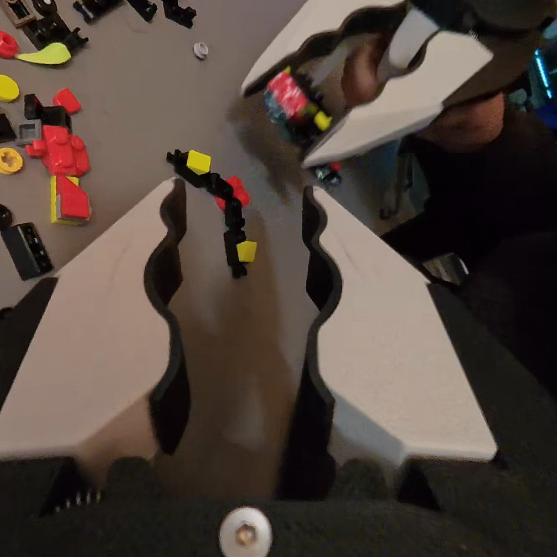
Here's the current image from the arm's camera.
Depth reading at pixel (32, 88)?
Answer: It's 0.14 meters away.
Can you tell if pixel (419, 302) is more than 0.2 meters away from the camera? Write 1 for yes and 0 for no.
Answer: 0
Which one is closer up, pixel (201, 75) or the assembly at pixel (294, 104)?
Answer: The closer one is the assembly at pixel (294, 104).
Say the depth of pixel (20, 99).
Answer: The camera is 0.13 meters from pixel (20, 99).
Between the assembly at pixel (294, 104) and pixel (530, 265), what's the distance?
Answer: Roughly 0.20 meters in a straight line.
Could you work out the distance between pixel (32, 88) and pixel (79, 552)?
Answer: It's about 0.14 meters.
